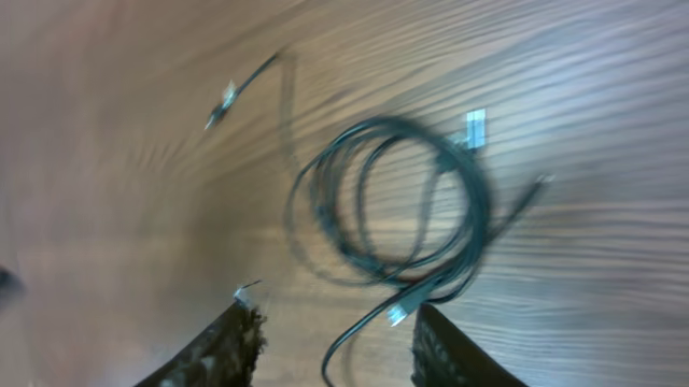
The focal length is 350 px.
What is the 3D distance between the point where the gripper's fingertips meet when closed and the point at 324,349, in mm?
287

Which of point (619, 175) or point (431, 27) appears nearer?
point (619, 175)

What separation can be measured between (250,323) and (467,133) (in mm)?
233

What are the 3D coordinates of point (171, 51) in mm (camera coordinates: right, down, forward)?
(-212, -176, 434)

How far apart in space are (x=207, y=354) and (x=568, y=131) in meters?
0.257

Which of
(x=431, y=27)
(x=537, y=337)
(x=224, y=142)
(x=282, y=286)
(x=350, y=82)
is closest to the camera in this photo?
(x=537, y=337)

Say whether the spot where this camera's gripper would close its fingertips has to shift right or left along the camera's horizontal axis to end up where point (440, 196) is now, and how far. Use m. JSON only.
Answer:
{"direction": "right", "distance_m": 0.080}

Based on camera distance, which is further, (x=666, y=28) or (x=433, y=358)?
(x=666, y=28)

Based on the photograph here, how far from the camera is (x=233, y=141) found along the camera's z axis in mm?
393

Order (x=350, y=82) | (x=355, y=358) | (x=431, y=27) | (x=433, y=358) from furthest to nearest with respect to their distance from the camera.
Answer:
(x=355, y=358) > (x=350, y=82) > (x=431, y=27) > (x=433, y=358)

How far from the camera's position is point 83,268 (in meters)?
0.598

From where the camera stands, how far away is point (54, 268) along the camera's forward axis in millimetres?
657

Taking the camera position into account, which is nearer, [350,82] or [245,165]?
[350,82]

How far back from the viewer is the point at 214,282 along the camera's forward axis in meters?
0.428

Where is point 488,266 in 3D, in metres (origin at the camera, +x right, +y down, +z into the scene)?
(0.113, 0.057, 0.268)

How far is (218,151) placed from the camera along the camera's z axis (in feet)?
1.332

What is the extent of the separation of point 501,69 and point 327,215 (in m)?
0.191

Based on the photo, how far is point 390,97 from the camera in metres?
0.296

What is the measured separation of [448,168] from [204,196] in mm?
294

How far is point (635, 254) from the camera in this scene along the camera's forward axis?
0.222 metres

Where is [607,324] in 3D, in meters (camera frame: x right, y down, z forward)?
(0.179, 0.089, 0.233)

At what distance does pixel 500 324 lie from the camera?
0.875 feet

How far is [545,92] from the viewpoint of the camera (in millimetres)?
240

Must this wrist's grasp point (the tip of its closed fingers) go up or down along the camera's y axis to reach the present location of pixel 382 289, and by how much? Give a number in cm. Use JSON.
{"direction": "down", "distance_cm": 5.3}

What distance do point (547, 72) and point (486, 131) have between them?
0.179ft

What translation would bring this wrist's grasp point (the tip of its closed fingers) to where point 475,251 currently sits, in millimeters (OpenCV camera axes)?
(103, 11, 173)

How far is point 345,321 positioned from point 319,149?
0.552 feet
